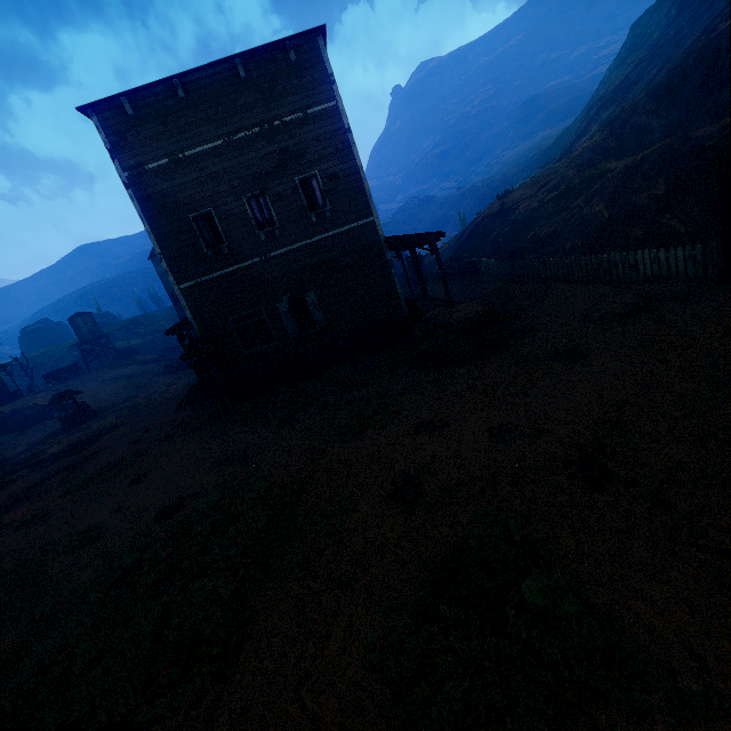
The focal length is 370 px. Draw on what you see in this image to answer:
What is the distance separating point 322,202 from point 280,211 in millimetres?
1605

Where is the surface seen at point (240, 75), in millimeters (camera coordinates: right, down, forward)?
(-4197, -9717, 12266)

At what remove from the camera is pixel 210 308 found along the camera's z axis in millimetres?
13891

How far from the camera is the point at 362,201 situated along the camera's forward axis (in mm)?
13664

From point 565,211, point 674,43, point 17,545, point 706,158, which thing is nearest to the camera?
point 17,545

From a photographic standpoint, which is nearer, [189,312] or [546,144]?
[189,312]

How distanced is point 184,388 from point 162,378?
12289mm

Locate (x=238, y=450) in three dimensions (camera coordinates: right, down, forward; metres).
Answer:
(-3.56, 2.38, 10.20)

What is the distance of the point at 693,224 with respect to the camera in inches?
452

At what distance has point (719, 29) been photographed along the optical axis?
20.9 meters

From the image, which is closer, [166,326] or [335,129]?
[335,129]

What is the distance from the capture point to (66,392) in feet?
79.6

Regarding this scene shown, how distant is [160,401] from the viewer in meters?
21.8

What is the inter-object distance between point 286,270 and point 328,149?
4.54m

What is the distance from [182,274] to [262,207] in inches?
353

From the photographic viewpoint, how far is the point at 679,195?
40.8ft

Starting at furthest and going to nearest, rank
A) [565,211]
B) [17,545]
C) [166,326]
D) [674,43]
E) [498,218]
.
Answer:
1. [166,326]
2. [674,43]
3. [498,218]
4. [565,211]
5. [17,545]

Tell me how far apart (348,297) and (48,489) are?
1294 cm

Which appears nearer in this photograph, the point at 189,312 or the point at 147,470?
the point at 147,470

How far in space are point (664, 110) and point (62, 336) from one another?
85782mm

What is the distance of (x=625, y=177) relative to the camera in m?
16.0

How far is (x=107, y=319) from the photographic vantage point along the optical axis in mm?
62875

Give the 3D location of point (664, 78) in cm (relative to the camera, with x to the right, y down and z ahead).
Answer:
(1840, -1770, 2252)
